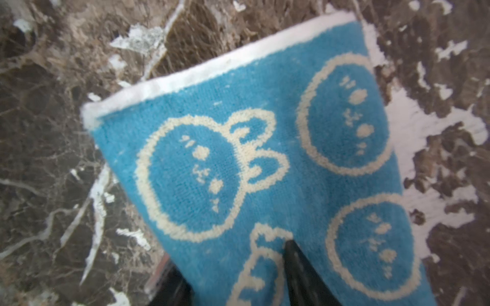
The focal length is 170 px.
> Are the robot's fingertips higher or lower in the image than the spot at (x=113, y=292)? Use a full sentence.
In the image, the robot's fingertips appear higher than the spot at (x=113, y=292).
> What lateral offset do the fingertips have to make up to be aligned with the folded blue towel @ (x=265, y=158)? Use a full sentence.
The TCP must translate sideways to align with the folded blue towel @ (x=265, y=158), by 11 mm right.
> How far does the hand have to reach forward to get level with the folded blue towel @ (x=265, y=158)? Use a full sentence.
The gripper's remaining advance to be level with the folded blue towel @ (x=265, y=158) is 10 mm.
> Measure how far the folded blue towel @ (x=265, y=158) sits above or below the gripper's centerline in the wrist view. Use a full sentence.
The TCP, moving up or down in the tool frame to center on the folded blue towel @ (x=265, y=158), needs to go 48 mm up.
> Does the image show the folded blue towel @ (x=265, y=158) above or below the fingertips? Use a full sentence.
The folded blue towel @ (x=265, y=158) appears above the fingertips in the image.
